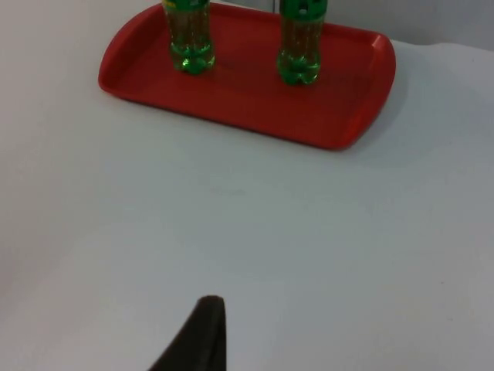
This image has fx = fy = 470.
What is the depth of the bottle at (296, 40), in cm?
59.7
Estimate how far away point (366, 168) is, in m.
0.540
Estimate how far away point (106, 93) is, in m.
0.635
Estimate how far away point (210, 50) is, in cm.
65.1
